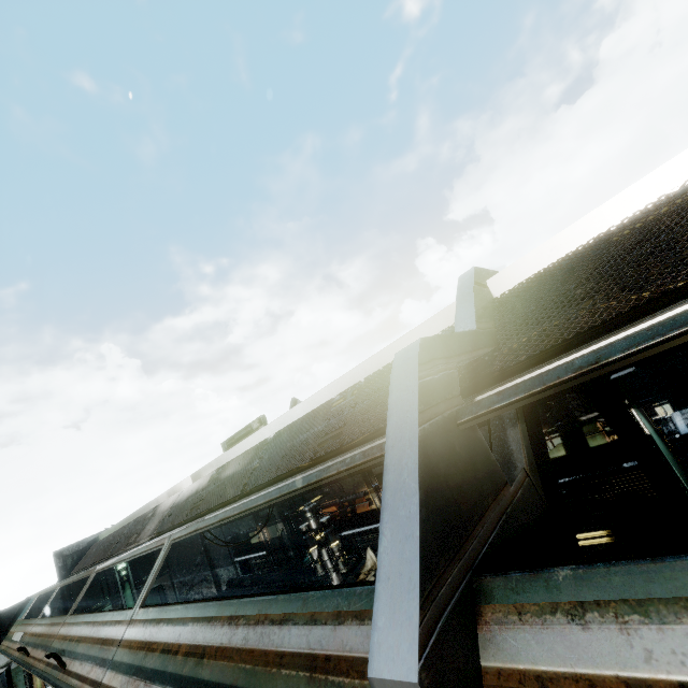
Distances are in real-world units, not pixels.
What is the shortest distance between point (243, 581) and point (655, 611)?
706 inches

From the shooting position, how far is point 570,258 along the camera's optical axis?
2.68 m

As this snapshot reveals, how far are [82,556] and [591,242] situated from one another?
1738cm

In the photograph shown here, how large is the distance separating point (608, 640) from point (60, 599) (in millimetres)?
18510

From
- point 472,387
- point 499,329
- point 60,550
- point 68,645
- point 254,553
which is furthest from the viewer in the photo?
point 254,553

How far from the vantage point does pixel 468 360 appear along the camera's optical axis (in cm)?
229

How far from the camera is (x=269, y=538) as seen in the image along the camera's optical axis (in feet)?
49.2

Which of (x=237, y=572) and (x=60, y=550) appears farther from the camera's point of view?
(x=237, y=572)

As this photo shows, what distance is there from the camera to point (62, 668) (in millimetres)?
3994

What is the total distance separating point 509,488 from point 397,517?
0.74m

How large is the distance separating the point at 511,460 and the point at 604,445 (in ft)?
23.2

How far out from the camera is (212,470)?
704 centimetres

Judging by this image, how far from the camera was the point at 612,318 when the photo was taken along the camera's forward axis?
2016 mm

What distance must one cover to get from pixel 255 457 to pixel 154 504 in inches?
235

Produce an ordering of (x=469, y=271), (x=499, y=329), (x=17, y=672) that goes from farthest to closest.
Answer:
(x=17, y=672), (x=469, y=271), (x=499, y=329)

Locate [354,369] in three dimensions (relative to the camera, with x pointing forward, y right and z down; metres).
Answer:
(4.49, 0.13, 0.33)

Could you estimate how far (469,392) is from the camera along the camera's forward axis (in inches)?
97.3

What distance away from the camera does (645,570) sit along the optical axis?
33.6 inches

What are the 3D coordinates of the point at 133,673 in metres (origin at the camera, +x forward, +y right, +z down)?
(2.62, -1.60, 2.51)

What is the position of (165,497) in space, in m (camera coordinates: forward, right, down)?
(8.65, -4.50, 3.85)

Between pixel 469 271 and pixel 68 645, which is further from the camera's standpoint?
pixel 68 645

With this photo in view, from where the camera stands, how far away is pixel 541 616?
0.96m

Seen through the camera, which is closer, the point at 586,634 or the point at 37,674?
the point at 586,634
